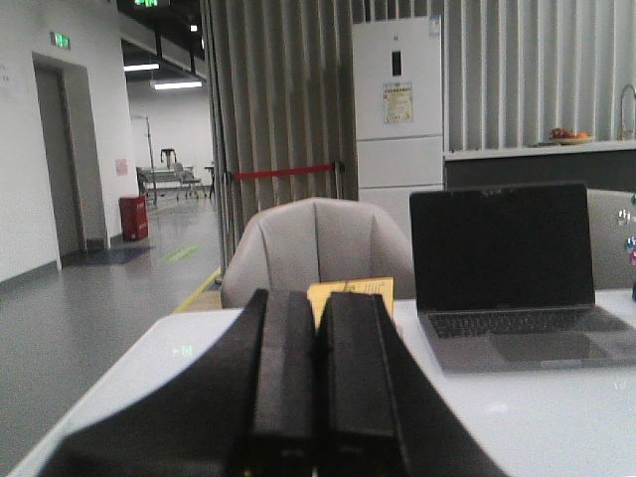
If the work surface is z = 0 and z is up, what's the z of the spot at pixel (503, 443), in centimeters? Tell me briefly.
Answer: It's 0.0cm up.
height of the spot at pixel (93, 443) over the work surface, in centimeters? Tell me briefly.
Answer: Its height is 26.7cm.
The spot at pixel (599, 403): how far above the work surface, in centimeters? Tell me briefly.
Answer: It's 0.0cm up.
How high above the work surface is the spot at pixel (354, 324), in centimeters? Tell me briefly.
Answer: It's 26.7cm up.
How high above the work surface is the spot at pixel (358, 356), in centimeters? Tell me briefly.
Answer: Its height is 26.5cm.
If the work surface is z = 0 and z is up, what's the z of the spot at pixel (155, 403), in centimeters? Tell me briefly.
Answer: Its height is 26.8cm.
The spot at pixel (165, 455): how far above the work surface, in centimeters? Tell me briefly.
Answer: Its height is 26.6cm.
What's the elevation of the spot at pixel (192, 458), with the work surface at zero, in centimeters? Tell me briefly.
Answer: It's 26.5cm up.
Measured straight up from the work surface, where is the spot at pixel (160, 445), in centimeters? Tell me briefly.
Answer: It's 26.6cm up.
